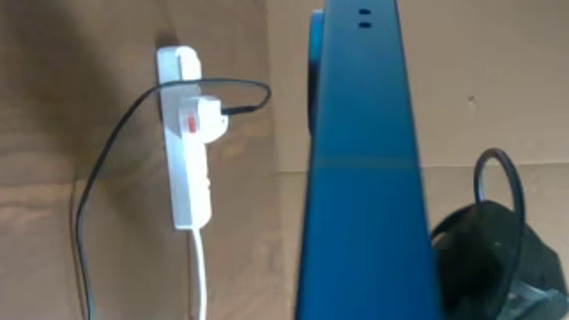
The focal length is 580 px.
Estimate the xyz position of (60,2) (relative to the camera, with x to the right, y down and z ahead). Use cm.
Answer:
(-18.1, -12.8, 49.5)

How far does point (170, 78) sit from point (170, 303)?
24.9cm

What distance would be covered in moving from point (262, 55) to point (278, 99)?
3.55 inches

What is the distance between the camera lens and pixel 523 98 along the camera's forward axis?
35.76 inches

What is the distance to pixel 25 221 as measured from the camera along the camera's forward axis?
1.456 ft

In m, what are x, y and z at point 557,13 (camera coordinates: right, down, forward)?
(0.435, -0.234, 0.874)

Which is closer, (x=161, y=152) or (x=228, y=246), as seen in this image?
(x=161, y=152)

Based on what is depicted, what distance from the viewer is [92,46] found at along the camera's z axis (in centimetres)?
53.6

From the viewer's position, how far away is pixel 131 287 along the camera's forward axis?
579mm

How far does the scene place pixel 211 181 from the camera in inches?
30.46

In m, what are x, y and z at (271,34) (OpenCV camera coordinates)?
(-0.021, -0.227, 1.058)

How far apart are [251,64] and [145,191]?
0.410 meters

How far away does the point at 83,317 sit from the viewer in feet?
1.650

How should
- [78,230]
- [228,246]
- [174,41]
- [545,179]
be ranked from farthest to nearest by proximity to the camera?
[545,179] > [228,246] > [174,41] > [78,230]

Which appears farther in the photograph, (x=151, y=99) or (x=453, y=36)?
(x=453, y=36)

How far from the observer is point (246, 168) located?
918 millimetres

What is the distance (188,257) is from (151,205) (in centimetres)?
10.8

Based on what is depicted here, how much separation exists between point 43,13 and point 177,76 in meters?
0.193

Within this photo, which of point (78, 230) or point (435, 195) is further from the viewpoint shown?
point (435, 195)

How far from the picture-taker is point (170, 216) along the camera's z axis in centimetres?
66.4

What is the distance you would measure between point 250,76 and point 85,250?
0.503 meters

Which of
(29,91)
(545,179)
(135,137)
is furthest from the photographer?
(545,179)

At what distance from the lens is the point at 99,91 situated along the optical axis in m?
0.542
